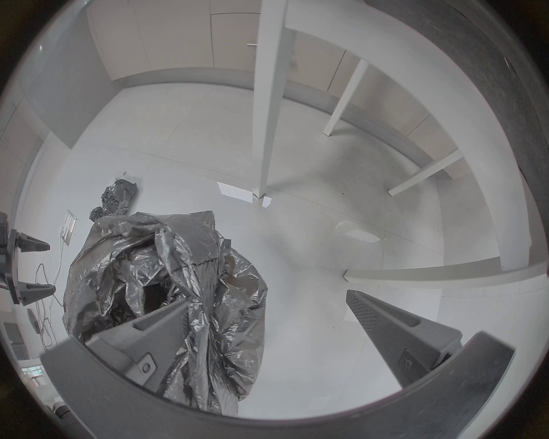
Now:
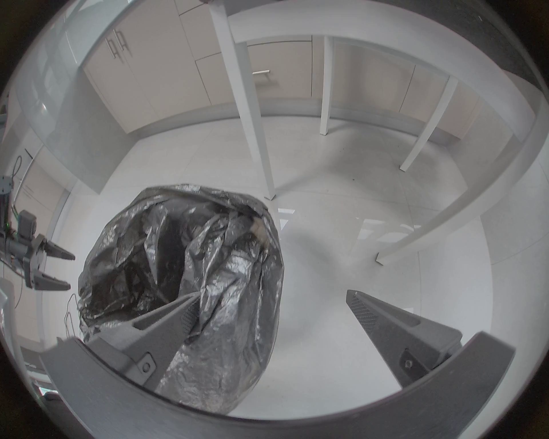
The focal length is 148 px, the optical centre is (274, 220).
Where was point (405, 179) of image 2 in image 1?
[389, 203]
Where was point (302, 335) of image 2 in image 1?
[269, 330]
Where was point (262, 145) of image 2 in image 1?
[266, 151]
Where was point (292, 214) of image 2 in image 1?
[277, 218]
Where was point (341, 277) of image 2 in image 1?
[310, 286]
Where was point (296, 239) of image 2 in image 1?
[277, 244]
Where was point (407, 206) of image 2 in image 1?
[384, 231]
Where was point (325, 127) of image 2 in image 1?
[331, 128]
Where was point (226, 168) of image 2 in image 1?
[217, 147]
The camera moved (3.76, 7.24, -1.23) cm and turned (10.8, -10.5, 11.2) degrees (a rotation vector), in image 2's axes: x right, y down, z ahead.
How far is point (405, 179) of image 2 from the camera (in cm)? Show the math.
Same point in image 1: (389, 203)
Lens distortion: too large to triangulate
Depth ≈ 39.8 cm
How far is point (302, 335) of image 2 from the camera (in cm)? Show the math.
Same point in image 1: (269, 330)
Lens distortion: too large to triangulate
Depth ≈ 26.1 cm
